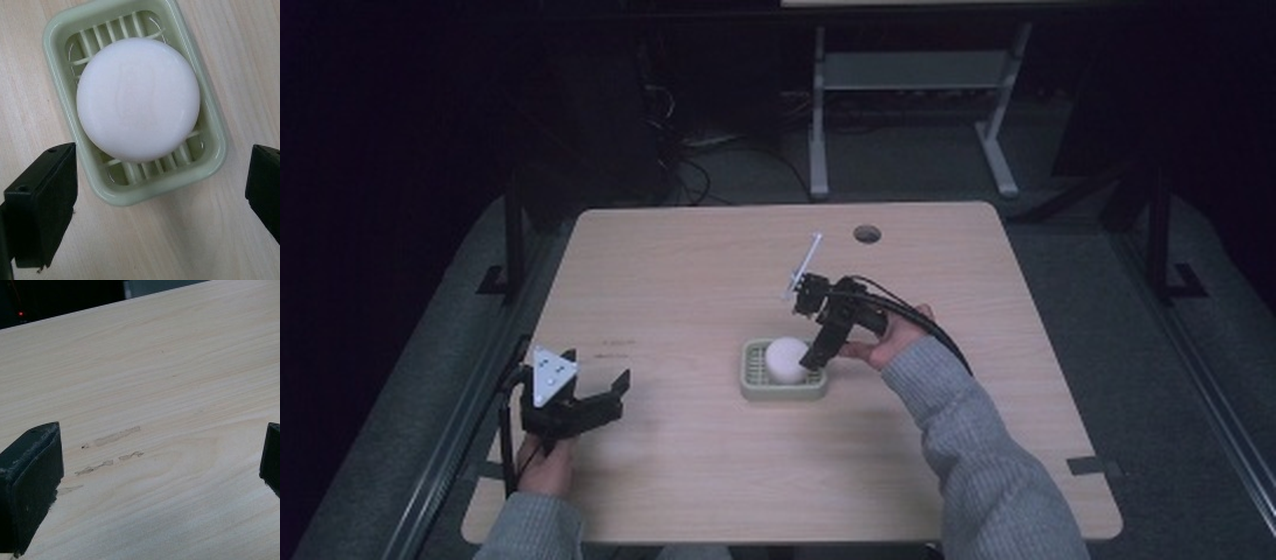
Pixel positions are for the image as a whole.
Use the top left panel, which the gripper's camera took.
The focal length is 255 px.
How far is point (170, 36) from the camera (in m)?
0.153
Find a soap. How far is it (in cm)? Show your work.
Position in the image: (139, 98)
Endpoints: (93, 55), (181, 142)
Size in pixels = sqrt((181 - 93)^2 + (142 - 55)^2) = 124 px
Physical size: about 6.4 cm
Depth = focal length * physical size / size in pixels = 255 * 6.4 / 124 = 13.2 cm
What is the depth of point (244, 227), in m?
0.179
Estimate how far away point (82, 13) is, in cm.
15.0
